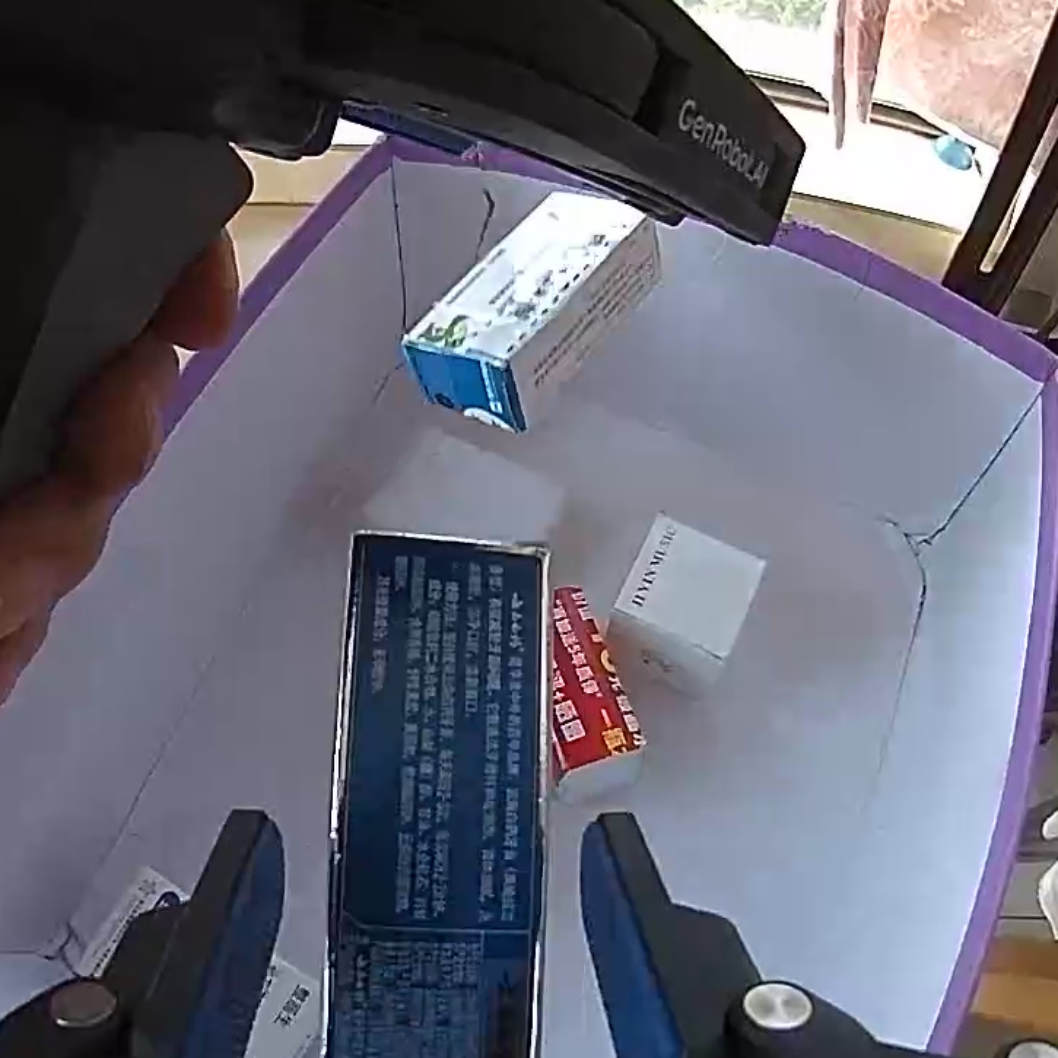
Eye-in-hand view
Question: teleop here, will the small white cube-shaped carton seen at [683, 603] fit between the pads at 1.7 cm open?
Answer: no

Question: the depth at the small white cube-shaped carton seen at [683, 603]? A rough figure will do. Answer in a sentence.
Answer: Its depth is about 27 cm.

